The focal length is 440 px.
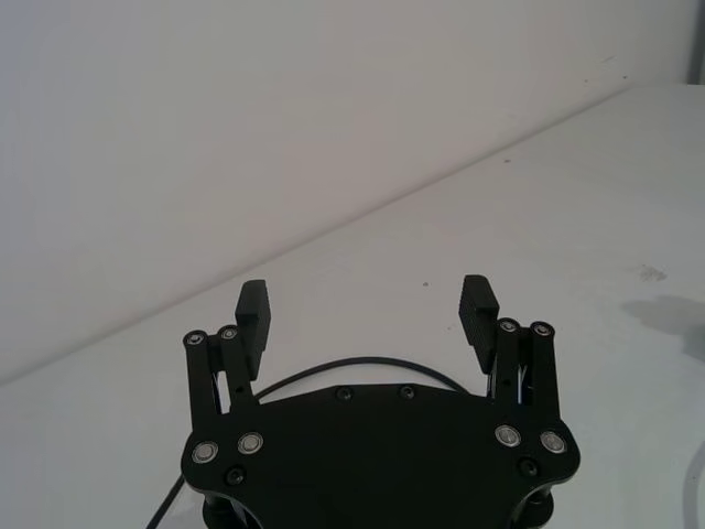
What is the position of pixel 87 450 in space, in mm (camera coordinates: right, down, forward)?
(-199, 138, 323)

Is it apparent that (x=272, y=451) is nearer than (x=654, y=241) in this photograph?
Yes

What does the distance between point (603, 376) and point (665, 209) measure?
0.278m

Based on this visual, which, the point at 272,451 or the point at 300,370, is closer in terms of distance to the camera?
the point at 272,451

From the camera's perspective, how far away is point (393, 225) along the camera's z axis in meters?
0.529

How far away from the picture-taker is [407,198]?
23.07 inches

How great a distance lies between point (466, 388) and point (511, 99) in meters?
0.500

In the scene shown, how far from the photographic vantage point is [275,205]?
48.1 cm

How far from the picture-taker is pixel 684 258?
0.387 m

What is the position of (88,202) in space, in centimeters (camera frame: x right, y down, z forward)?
(-23.0, -5.6, 37.5)

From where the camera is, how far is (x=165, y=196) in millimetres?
411

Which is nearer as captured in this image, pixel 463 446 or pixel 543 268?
pixel 463 446

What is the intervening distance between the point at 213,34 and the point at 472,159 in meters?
0.398

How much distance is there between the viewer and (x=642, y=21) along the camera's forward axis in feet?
2.379

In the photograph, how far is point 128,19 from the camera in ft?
1.159

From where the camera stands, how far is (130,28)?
1.167ft

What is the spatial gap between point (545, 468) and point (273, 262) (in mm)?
424

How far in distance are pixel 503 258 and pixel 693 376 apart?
0.593 ft

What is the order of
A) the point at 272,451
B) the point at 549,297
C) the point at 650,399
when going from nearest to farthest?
the point at 272,451 < the point at 650,399 < the point at 549,297

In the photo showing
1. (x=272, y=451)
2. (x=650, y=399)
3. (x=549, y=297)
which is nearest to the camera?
(x=272, y=451)

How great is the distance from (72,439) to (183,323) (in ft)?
0.459

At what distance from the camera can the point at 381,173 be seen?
564 mm

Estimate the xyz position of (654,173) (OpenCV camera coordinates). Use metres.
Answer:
(0.373, -0.114, 0.528)
